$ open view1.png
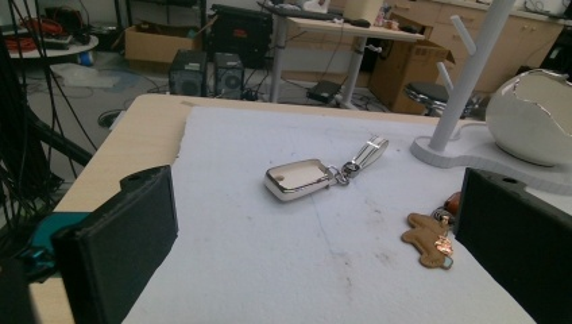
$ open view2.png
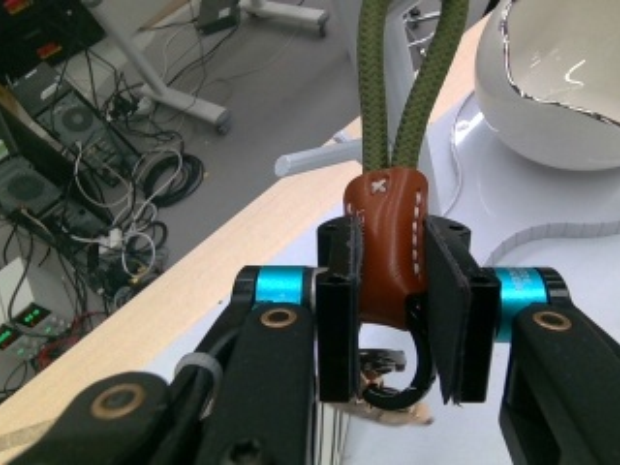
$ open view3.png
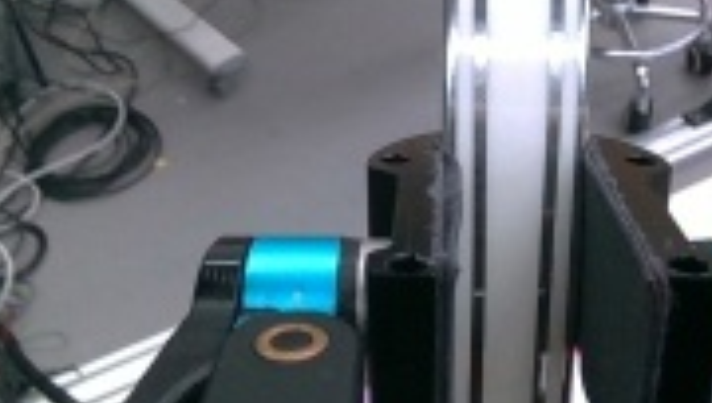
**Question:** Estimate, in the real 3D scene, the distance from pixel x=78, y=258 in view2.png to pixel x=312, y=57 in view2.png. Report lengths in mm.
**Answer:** 1077 mm

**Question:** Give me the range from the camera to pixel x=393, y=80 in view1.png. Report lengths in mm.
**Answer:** 2365 mm

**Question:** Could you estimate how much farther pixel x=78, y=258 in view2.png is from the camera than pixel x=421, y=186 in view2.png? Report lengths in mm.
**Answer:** 1280 mm

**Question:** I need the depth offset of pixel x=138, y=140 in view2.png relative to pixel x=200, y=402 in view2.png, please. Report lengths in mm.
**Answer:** 1613 mm

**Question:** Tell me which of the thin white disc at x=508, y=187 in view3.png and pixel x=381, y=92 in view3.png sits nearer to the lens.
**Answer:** the thin white disc at x=508, y=187 in view3.png

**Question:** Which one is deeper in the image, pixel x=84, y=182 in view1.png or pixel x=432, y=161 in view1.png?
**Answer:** pixel x=432, y=161 in view1.png

